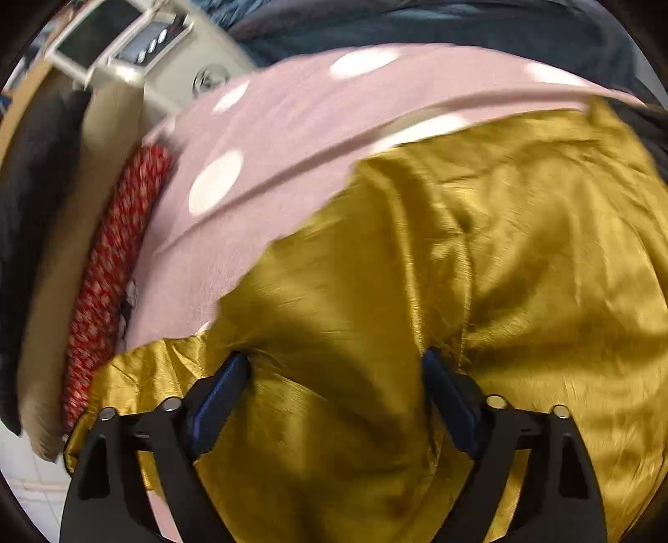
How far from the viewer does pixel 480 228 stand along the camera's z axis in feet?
0.35

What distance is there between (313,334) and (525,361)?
9.2 cm

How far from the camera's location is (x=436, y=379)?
0.09 meters

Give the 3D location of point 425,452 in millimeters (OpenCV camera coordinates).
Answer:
(39, 74, 87)

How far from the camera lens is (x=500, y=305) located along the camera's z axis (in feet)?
0.31

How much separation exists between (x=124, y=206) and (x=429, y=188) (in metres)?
0.30

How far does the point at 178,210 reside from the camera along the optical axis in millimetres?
224

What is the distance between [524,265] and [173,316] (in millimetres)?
254

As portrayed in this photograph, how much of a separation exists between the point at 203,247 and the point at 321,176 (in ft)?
0.37

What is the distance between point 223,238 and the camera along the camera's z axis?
0.608 feet

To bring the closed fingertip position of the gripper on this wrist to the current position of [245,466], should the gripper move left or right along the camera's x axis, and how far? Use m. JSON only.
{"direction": "left", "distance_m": 0.040}

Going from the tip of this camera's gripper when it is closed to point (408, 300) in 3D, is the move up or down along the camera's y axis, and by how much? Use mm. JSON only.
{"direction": "up", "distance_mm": 26}

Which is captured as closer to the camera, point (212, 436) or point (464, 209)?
point (212, 436)

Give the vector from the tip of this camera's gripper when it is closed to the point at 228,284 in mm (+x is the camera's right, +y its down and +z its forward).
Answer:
(-76, -32, 43)

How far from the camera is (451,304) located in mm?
102

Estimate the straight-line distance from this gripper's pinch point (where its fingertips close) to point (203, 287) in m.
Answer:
0.12

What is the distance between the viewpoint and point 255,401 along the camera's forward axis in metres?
0.10

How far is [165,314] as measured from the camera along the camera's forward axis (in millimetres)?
201

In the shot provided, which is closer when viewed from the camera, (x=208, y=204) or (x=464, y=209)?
(x=464, y=209)

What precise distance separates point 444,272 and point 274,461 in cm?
11.3

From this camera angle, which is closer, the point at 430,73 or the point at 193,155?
the point at 430,73

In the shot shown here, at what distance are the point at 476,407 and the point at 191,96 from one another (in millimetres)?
908

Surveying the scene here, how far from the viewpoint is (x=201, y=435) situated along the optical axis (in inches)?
2.41

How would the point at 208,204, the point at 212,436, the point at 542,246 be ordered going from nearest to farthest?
the point at 212,436 < the point at 542,246 < the point at 208,204

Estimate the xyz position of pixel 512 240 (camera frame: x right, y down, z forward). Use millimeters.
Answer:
(83, -18, 98)

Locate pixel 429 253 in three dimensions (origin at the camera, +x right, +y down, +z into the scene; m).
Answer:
(0.044, -0.012, 0.112)

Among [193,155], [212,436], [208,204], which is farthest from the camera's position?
[193,155]
